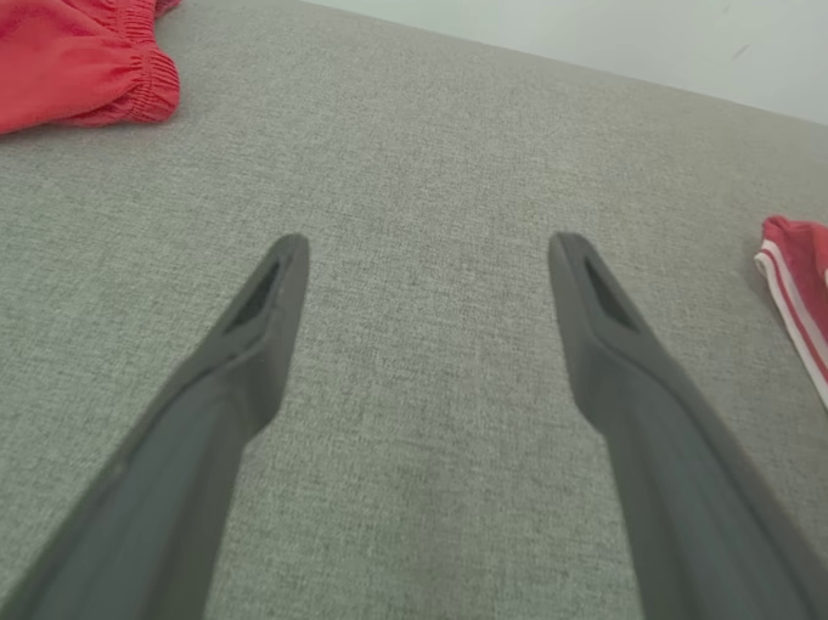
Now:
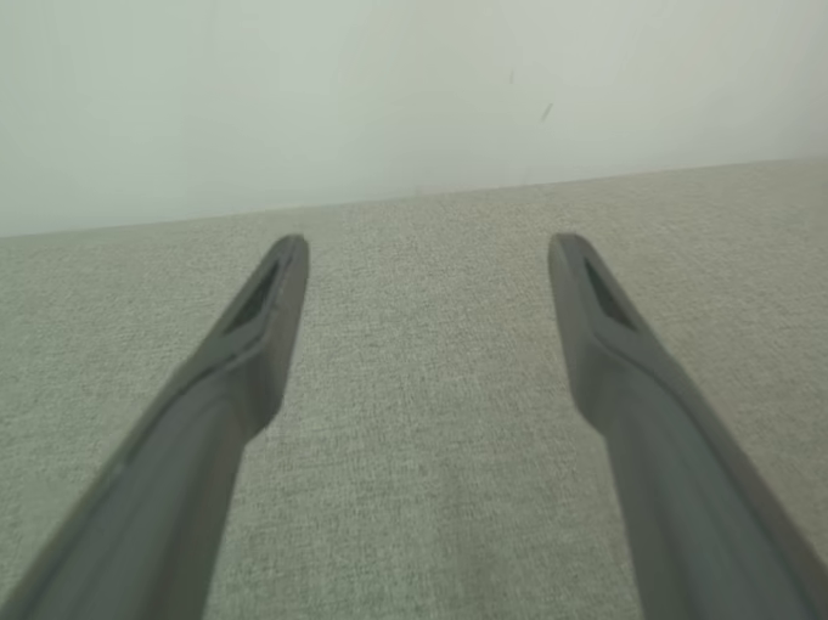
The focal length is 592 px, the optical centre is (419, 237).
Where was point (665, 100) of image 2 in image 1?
out of view
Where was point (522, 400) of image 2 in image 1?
[711, 205]
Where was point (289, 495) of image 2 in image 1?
[551, 194]
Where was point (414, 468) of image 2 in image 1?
[634, 210]
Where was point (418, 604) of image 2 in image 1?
[633, 268]
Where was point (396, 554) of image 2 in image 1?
[620, 243]
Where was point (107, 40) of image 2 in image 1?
out of view
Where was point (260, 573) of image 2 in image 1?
[534, 221]
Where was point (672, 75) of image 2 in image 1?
out of view
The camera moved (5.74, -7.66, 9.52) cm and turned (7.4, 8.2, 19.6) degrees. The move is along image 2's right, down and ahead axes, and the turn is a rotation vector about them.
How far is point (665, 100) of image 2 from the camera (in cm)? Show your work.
Same point in image 1: out of view, so can't triangulate
Estimated depth: about 55.1 cm
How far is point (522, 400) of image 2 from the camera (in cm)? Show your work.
Same point in image 1: (711, 205)
Lens distortion: small
Without the rotation = (711, 205) rotated by (-7.4, -8.2, -19.6) degrees = (599, 203)
Parallax in y = 203 - 400 = -197 px
Pixels from centre = 203 - 237 = -34 px
Depth = (focal length * move down - pixels from centre * move ahead) / parallax = (592 * (-7.66) - (-34) * 9.52) / (-197) = (-4534.72 - (-323.68)) / (-197) = -4211.04 / (-197) = 21.4 cm
